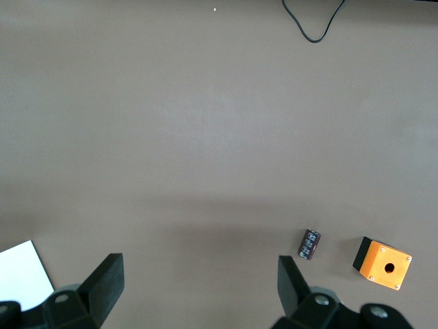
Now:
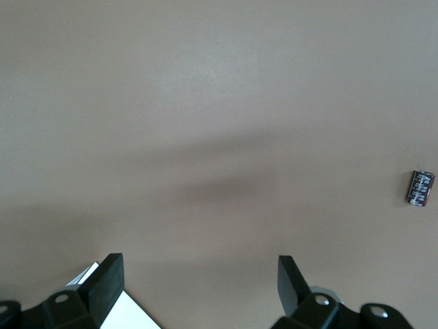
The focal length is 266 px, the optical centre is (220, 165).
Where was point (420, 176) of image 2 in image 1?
[309, 234]
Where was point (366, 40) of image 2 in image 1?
[284, 120]
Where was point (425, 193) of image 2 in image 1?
[310, 248]
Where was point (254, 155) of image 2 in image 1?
[184, 184]
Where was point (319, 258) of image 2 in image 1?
[219, 286]
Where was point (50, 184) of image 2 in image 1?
[17, 165]
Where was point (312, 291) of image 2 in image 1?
on the gripper
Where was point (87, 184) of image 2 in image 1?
[46, 172]
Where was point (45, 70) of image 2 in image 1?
[45, 80]
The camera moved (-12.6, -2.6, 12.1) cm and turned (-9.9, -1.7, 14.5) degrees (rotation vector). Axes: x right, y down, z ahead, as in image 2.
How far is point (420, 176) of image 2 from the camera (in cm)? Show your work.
Same point in image 1: (309, 234)
Lens distortion: small
With the camera's turn undone = (309, 234) rotated by (9.9, 1.7, -14.5) degrees = (324, 163)
Parallax in x = 324 − 420 = -96 px
Pixels from centre = 324 − 220 = 104 px
Depth = (focal length × move right − pixels from centre × move ahead) ÷ parallax = (266 × (-12.6) − 104 × 12.1) ÷ (-96) = (-3351.6 − 1258.4) ÷ (-96) = -4610 ÷ (-96) = 48.0 cm
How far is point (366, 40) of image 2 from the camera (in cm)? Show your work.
Same point in image 1: (284, 120)
Lens distortion: small
With the camera's turn undone = (284, 120) rotated by (9.9, 1.7, -14.5) degrees = (276, 54)
Parallax in x = 276 − 366 = -90 px
Pixels from centre = 276 − 220 = 56 px
Depth = (focal length × move right − pixels from centre × move ahead) ÷ parallax = (266 × (-12.6) − 56 × 12.1) ÷ (-90) = (-3351.6 − 677.6) ÷ (-90) = -4029.2 ÷ (-90) = 44.8 cm
